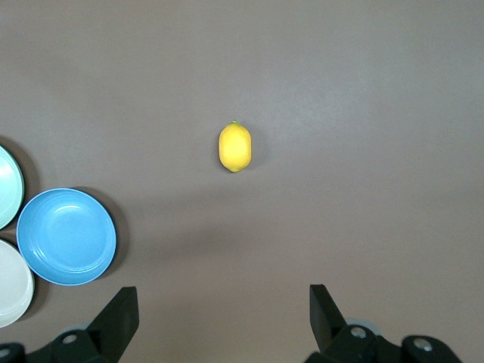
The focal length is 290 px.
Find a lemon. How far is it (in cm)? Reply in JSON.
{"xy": [234, 140], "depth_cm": 51.4}
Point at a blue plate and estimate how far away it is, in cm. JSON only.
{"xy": [66, 234], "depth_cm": 58.1}
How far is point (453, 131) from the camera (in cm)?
54.9
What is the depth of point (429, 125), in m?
0.55
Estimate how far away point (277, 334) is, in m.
0.61
